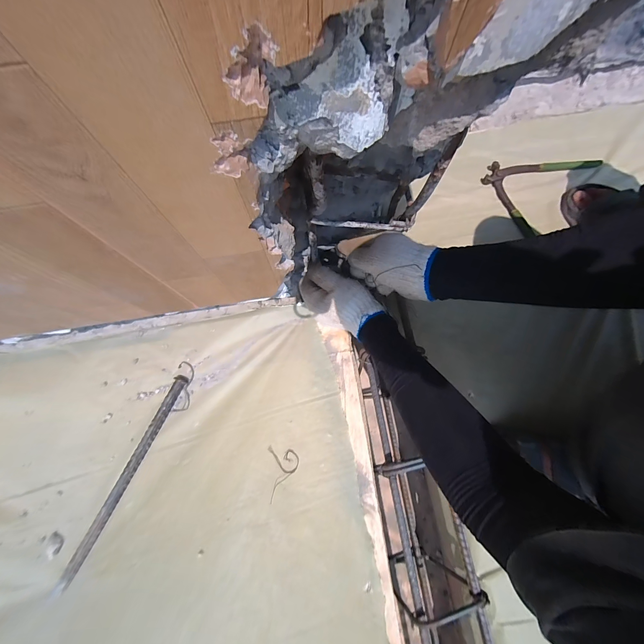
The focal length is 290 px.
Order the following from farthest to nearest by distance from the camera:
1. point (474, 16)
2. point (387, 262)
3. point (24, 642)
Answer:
1. point (24, 642)
2. point (387, 262)
3. point (474, 16)

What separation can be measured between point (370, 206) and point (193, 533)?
1.870ft

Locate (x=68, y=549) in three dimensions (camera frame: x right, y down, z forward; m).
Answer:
(-0.377, 0.338, 0.432)

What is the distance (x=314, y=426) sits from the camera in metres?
0.46

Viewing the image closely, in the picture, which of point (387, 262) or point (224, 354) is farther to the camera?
point (224, 354)

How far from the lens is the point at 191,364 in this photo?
504 mm

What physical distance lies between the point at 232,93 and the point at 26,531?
67.4 cm

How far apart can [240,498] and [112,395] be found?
27.7 cm

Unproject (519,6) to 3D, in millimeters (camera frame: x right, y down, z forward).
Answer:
(79, -126, 116)

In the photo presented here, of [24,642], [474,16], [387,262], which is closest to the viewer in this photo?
[474,16]

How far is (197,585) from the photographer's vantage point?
0.39m

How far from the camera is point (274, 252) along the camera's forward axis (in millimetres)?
249

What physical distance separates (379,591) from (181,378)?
432 millimetres

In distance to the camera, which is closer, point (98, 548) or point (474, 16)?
point (474, 16)

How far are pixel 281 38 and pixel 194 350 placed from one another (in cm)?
48.1

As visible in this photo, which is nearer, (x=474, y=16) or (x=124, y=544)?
(x=474, y=16)

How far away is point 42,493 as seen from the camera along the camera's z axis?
46.2cm

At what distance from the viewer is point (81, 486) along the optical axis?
45.9cm

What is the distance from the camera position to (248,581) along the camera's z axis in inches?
15.65

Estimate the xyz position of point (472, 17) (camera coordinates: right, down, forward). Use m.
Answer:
(0.055, -0.110, 0.105)

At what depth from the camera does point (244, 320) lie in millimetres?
510

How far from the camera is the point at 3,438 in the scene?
46.9cm

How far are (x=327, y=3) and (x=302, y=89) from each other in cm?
3.9
